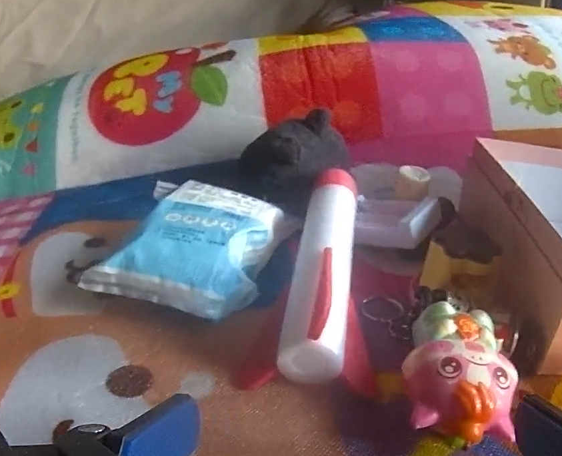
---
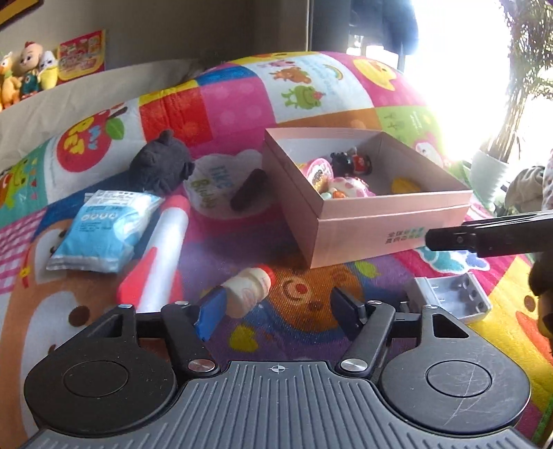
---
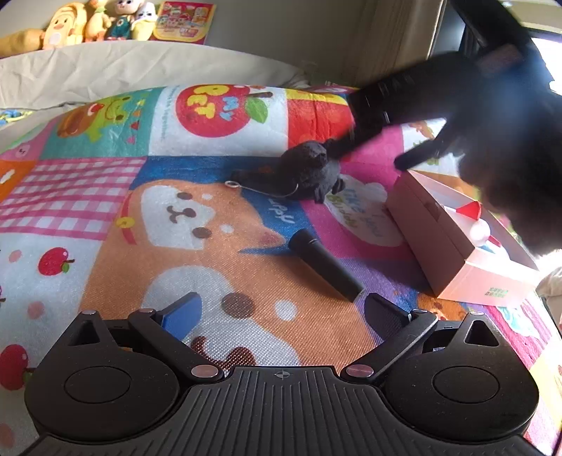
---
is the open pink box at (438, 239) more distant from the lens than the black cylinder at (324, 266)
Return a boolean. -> True
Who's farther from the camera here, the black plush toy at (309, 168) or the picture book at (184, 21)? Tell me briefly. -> The picture book.
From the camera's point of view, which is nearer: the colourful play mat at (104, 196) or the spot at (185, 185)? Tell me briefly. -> The colourful play mat at (104, 196) is closer.
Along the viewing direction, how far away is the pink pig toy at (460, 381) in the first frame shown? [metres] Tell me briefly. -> It's about 0.178 metres away.
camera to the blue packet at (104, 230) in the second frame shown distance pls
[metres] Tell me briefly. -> It's about 0.186 metres away.
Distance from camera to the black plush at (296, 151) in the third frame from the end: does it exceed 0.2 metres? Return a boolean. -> True
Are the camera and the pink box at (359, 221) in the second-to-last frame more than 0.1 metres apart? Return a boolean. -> True
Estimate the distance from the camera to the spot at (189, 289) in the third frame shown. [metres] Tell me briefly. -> That's 0.166 metres.
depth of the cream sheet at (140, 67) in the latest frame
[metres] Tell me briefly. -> 0.728 metres or so.
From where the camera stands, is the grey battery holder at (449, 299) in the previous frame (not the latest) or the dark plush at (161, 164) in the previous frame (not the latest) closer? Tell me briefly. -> The grey battery holder is closer to the camera.
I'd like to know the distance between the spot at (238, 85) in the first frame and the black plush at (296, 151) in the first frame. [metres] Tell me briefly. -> 0.135 metres or so.
